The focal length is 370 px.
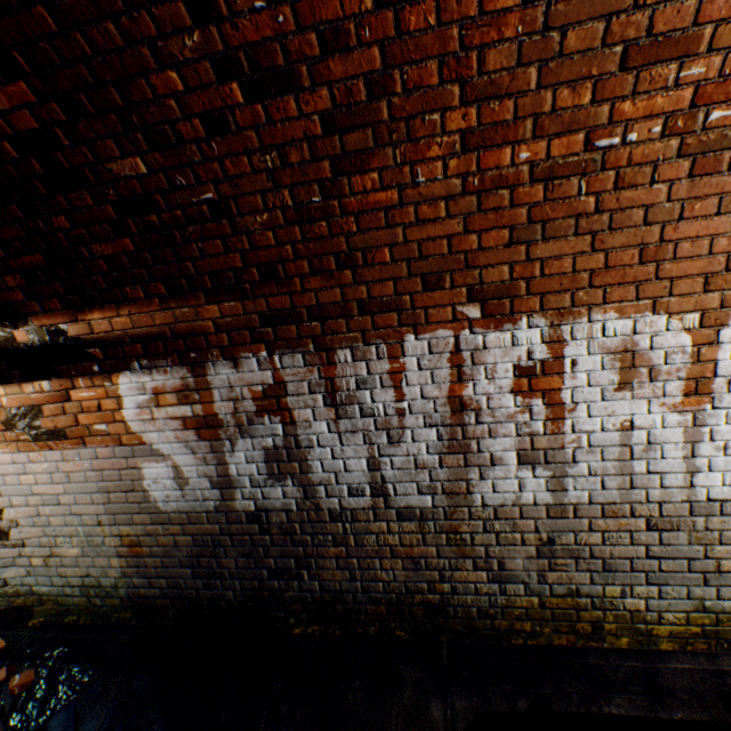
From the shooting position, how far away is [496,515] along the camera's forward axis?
92.0 inches

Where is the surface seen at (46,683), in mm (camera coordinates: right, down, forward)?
(-2470, 2461, 2828)

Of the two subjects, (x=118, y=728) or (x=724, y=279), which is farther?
(x=118, y=728)

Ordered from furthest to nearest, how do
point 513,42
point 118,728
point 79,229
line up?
point 118,728 → point 79,229 → point 513,42

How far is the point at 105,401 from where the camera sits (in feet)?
8.61

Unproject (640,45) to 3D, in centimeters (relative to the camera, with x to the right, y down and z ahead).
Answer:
(108, -125, 143)

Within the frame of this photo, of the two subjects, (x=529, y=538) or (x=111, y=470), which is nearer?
(x=529, y=538)

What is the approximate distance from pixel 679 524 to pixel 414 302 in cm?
205

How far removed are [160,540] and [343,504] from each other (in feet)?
4.97

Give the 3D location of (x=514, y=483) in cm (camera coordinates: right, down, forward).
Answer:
(93, 74, 228)

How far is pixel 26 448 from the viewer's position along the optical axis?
2834 mm

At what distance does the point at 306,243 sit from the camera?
204cm

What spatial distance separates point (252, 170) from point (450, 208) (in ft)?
3.34

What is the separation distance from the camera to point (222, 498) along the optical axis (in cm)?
265

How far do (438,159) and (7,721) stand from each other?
4.87m

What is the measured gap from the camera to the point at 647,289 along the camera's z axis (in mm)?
1909

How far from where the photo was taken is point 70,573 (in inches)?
119

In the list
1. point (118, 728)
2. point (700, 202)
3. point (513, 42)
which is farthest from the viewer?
point (118, 728)

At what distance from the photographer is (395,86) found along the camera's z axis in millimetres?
1570

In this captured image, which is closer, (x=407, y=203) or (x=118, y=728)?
(x=407, y=203)

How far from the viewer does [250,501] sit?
2615 millimetres

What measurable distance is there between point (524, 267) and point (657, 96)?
0.83 m

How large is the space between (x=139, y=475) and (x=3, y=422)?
1115 millimetres
